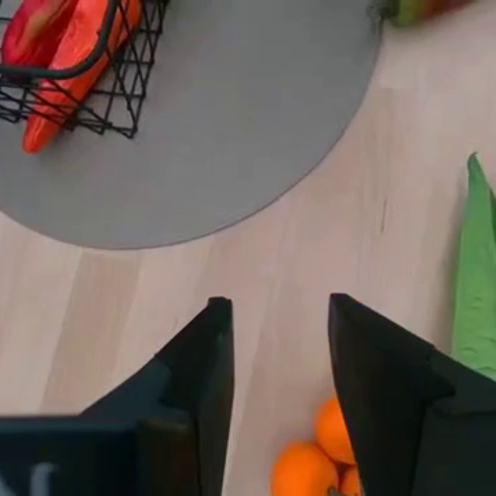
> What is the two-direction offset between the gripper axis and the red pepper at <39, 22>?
16.0 cm left / 9.8 cm up
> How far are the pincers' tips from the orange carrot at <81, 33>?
approx. 30.3 cm
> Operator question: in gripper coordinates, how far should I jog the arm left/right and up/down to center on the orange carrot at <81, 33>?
12.3 cm left / 8.8 cm up
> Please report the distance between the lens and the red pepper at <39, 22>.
approx. 33.6 cm
